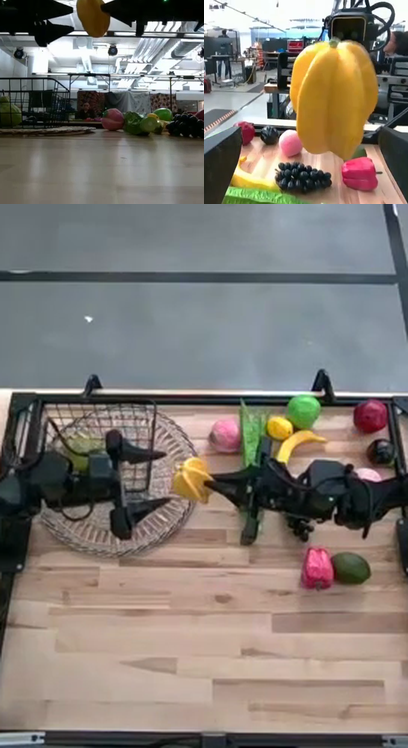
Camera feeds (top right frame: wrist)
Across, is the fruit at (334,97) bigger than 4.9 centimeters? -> yes
